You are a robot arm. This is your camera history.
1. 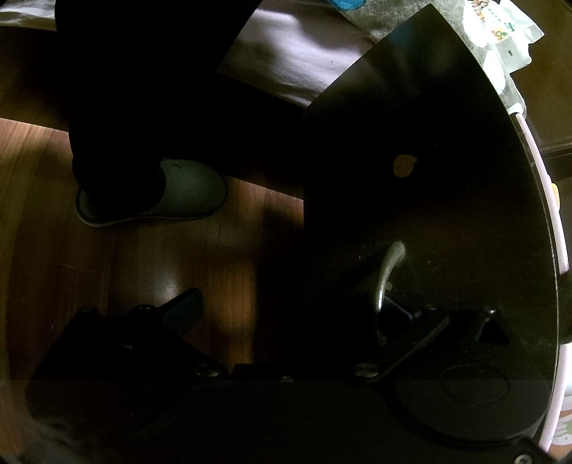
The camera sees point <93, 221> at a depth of 282 mm.
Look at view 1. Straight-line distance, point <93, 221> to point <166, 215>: 106 mm.
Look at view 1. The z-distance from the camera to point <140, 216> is 311 mm.
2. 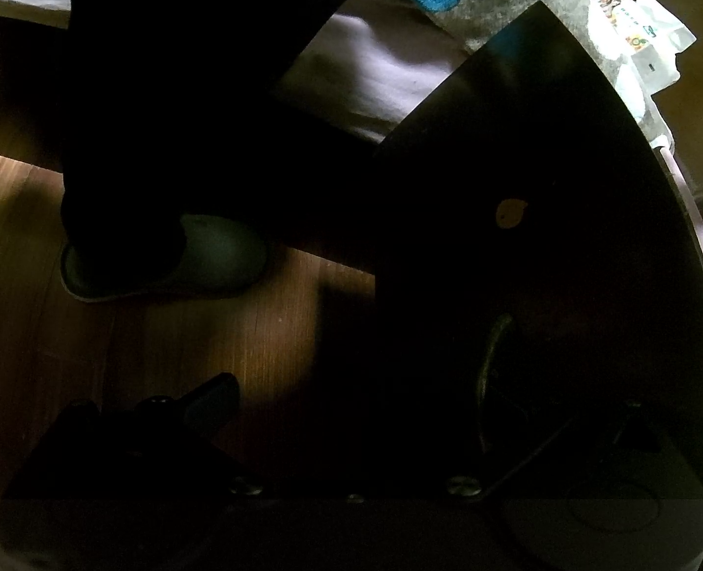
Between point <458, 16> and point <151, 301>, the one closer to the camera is point <458, 16>.
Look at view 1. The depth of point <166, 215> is 332 mm.
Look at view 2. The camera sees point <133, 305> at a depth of 313 mm.
